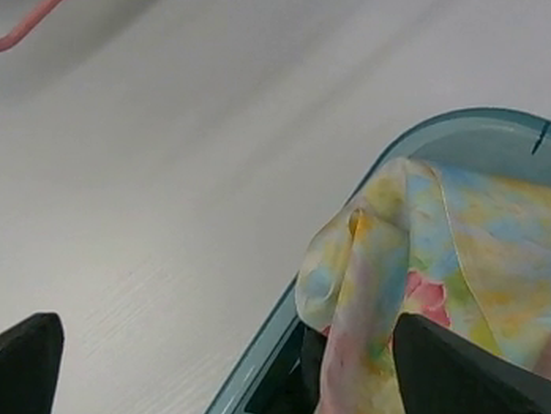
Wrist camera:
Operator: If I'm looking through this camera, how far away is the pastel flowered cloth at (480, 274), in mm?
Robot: About 307 mm
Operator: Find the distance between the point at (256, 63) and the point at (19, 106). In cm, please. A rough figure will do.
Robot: About 21 cm
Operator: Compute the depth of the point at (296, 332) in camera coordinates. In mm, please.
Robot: About 371 mm
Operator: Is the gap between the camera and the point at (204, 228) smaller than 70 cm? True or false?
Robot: True
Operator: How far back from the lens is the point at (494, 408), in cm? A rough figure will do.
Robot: About 9 cm
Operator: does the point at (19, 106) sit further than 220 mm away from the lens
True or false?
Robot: True
